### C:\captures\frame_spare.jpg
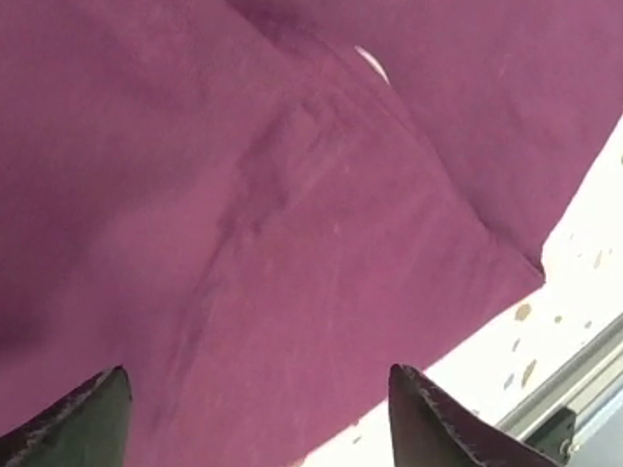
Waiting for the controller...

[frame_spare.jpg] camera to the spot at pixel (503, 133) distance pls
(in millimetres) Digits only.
370
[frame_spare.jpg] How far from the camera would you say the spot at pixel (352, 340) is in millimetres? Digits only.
284
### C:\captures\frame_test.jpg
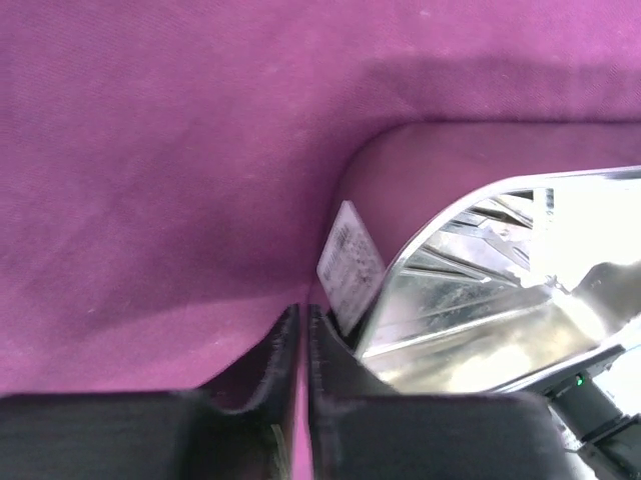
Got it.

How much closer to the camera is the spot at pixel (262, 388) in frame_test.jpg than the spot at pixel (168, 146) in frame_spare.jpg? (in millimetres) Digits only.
123
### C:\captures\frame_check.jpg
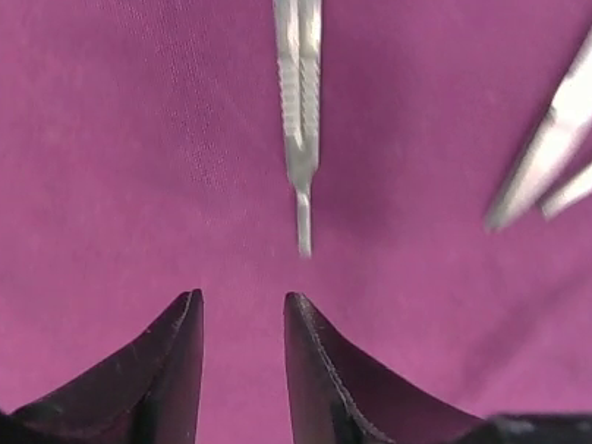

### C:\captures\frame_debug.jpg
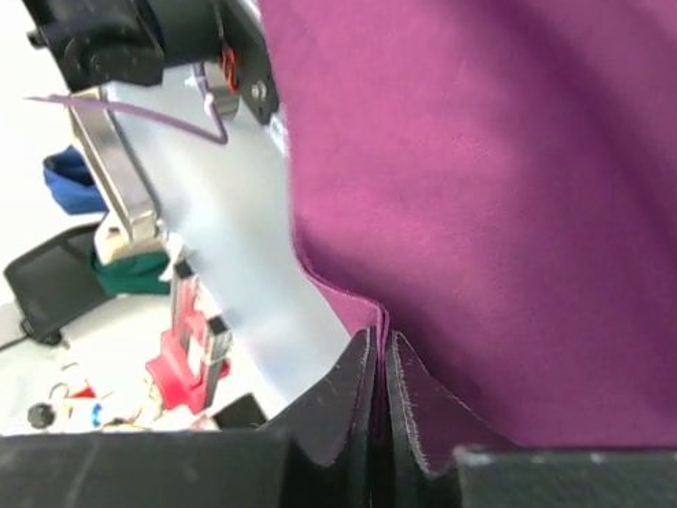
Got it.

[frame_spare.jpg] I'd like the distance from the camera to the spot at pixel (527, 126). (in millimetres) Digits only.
382
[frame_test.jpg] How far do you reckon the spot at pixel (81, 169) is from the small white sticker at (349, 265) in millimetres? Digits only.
74
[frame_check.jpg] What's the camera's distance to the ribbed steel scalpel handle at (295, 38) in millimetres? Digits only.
133
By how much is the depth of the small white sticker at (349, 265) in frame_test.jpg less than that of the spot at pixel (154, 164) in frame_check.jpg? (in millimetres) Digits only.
38
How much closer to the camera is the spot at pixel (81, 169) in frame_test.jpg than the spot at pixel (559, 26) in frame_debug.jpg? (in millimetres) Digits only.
82
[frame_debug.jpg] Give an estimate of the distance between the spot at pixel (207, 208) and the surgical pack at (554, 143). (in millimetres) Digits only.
592
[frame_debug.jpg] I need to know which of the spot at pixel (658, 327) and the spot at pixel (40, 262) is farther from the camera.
spot at pixel (40, 262)
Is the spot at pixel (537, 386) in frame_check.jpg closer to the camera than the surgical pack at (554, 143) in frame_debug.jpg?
no
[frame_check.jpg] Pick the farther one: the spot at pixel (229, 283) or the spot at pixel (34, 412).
spot at pixel (229, 283)
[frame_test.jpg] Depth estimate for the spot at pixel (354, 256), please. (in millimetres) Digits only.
114
